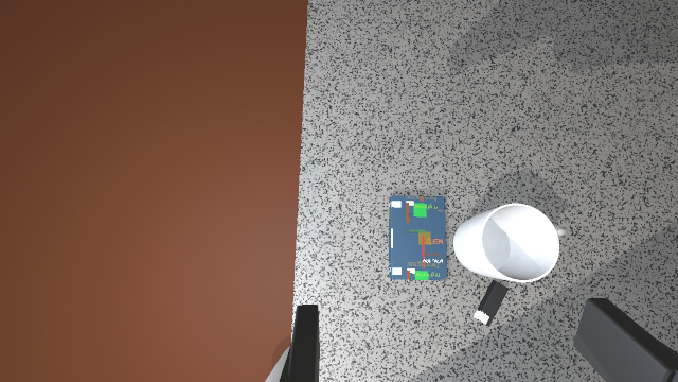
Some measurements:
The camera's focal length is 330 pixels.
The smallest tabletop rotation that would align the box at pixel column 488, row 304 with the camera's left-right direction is 58 degrees.
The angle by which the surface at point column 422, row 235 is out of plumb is 90 degrees.
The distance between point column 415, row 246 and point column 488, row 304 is 5.2 inches.
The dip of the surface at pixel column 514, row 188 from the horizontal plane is 0 degrees.
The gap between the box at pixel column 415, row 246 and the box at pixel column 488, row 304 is 2.5 inches.
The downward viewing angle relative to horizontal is 79 degrees.
